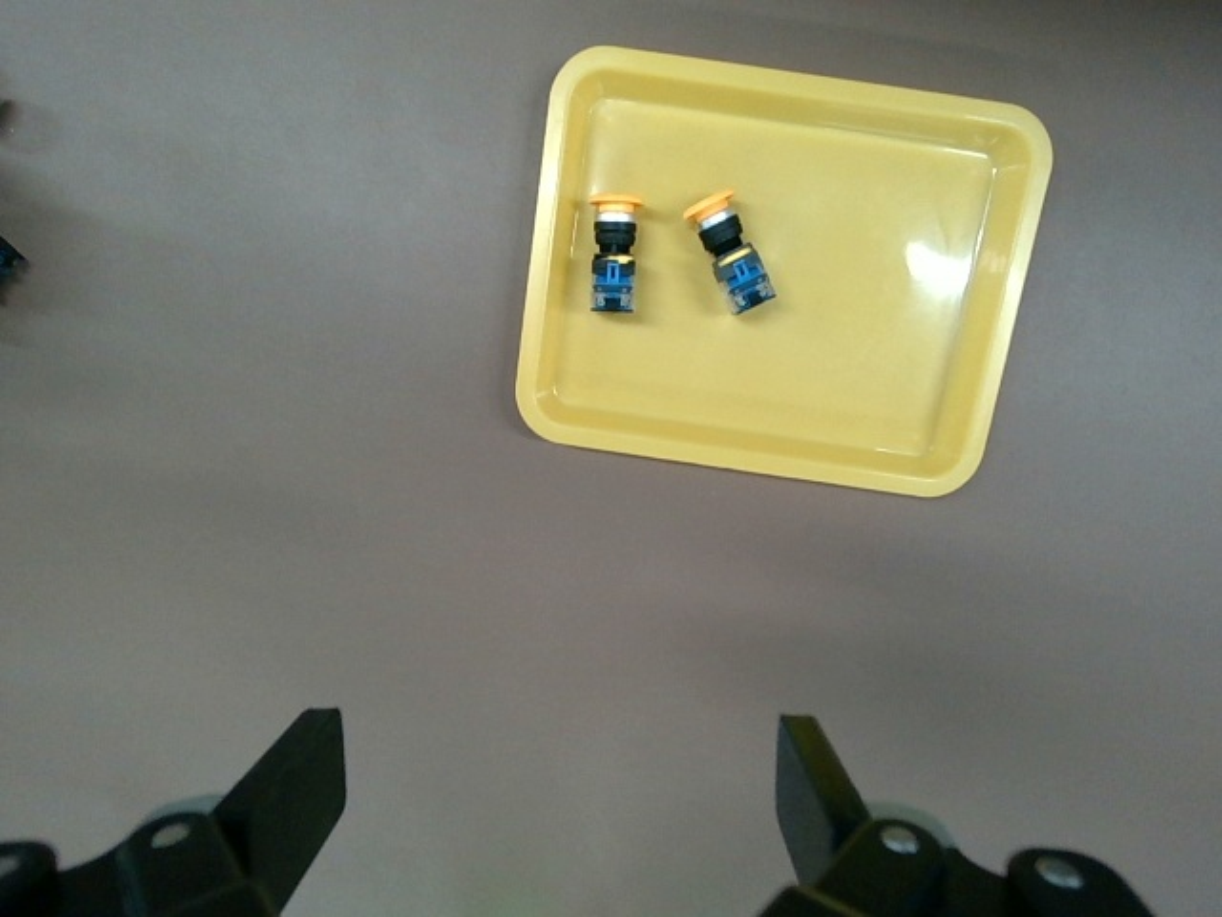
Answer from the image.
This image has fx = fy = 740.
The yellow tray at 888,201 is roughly 33 cm across.
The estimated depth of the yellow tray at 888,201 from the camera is 51 cm.
